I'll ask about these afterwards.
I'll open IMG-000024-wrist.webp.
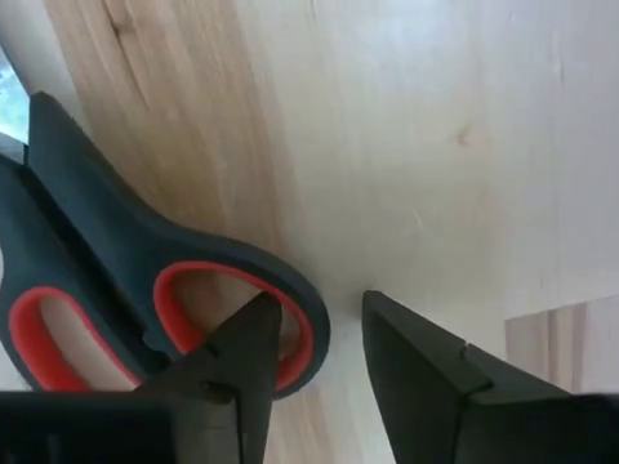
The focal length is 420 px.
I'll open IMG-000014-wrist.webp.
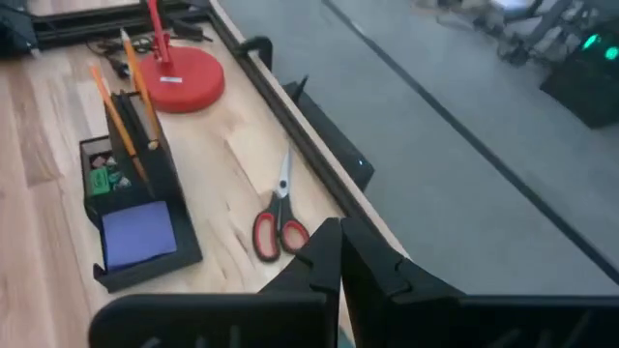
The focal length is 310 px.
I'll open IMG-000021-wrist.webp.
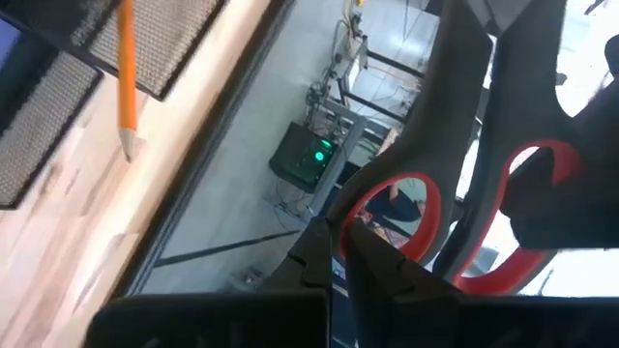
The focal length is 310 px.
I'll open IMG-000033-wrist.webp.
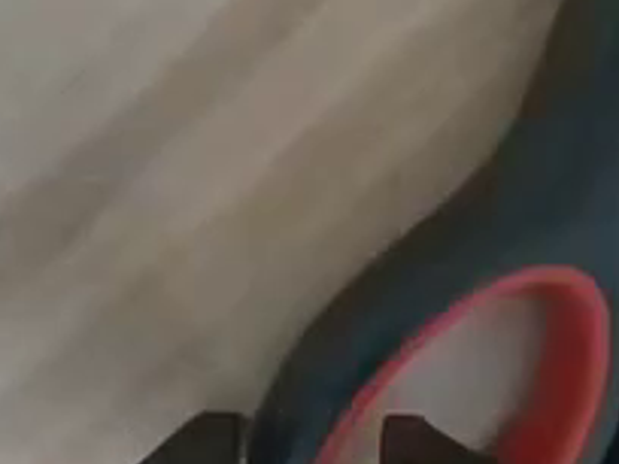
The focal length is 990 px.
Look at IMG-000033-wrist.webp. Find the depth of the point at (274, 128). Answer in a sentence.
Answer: The camera is 8.5 centimeters from the point at (274, 128).
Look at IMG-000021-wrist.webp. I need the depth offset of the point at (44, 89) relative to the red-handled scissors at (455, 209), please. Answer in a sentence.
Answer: The point at (44, 89) sits 9.9 centimeters further back.
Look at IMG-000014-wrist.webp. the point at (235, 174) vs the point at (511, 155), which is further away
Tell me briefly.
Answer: The point at (511, 155), I'd say.
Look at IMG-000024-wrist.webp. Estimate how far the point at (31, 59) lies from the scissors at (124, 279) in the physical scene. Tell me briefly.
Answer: Around 5.2 centimeters, point to point.
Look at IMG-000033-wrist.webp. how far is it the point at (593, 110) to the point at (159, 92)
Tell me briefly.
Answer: Just about 3.7 centimeters.
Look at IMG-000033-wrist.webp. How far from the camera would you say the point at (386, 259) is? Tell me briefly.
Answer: 9.2 centimeters from the camera.
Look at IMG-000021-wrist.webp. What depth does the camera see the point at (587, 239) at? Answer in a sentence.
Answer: The camera is 8.3 centimeters from the point at (587, 239).
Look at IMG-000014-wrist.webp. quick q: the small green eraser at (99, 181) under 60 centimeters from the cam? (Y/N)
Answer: Y
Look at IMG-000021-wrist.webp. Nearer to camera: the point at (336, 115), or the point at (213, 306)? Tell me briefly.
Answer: The point at (213, 306), I think.
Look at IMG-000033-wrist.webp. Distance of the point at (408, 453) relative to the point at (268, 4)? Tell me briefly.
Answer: About 4.4 centimeters.
